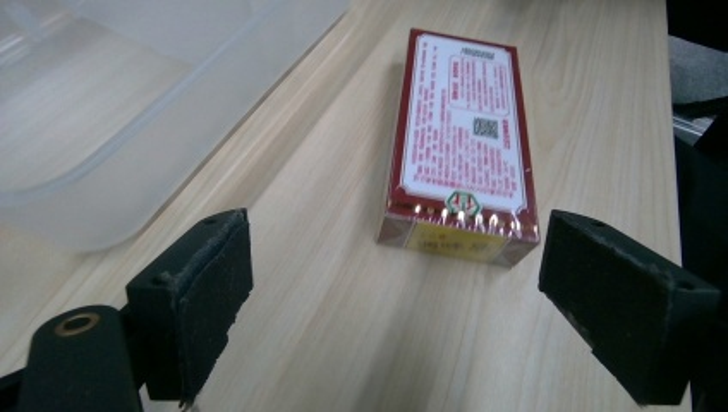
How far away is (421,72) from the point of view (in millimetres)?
180

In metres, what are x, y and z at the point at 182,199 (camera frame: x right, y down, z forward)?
(-0.077, -0.003, 0.158)

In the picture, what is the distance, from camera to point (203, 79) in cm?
13.1

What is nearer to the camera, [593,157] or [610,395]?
[610,395]

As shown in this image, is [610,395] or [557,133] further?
[557,133]

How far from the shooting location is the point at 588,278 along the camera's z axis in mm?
80

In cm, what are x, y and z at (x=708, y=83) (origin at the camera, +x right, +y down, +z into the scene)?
(111.9, -40.1, 120.6)

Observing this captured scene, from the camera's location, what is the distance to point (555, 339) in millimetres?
143

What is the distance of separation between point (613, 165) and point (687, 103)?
1265mm

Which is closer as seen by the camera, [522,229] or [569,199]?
[522,229]

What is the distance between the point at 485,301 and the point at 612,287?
0.078m

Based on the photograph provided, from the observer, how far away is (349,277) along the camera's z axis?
0.148 m

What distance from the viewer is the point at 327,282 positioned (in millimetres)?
146

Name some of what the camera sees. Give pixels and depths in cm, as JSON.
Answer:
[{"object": "red box", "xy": [461, 146], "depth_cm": 15.7}]

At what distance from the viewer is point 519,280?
15.4 centimetres

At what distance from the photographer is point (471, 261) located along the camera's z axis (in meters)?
0.157

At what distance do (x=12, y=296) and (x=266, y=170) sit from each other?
101 millimetres

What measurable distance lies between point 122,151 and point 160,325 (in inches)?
2.75
